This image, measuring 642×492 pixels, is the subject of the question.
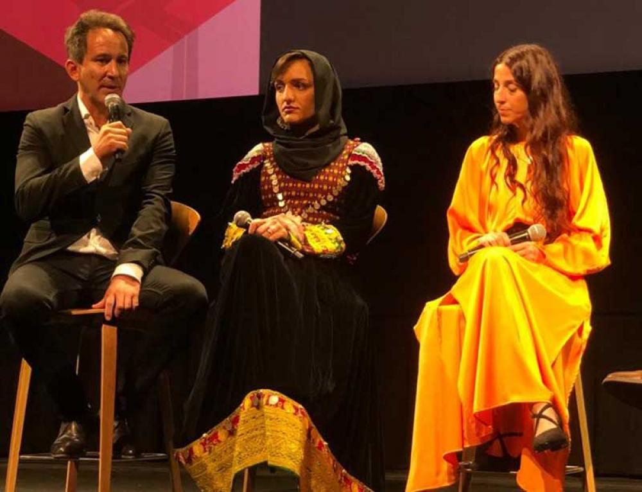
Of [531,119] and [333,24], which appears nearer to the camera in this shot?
[531,119]

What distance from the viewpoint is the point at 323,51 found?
8717 millimetres

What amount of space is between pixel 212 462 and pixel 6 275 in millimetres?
3962

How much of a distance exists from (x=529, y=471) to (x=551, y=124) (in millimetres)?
1246

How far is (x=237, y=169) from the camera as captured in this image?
708 cm

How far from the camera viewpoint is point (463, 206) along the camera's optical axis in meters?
6.87

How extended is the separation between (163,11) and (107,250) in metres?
2.80

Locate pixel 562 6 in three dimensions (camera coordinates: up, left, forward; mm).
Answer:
(856, -861, 7990)

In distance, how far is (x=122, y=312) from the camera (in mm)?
6090

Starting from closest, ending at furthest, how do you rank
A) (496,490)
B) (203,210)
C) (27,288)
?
(27,288) → (496,490) → (203,210)

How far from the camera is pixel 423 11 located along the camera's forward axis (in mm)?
8426

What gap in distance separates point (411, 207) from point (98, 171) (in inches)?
104

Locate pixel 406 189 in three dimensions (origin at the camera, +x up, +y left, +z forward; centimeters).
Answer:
(22, -33, 875)

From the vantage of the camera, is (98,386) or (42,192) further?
(98,386)

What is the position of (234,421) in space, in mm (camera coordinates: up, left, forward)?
(-486, 239, 6190)

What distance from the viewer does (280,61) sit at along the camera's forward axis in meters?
6.95

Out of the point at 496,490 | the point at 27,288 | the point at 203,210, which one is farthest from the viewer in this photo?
the point at 203,210

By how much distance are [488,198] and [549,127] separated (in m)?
0.30

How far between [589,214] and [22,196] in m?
1.64

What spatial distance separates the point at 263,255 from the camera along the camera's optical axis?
247 inches

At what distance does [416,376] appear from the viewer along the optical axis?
8.90 metres

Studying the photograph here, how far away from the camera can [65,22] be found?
935 centimetres
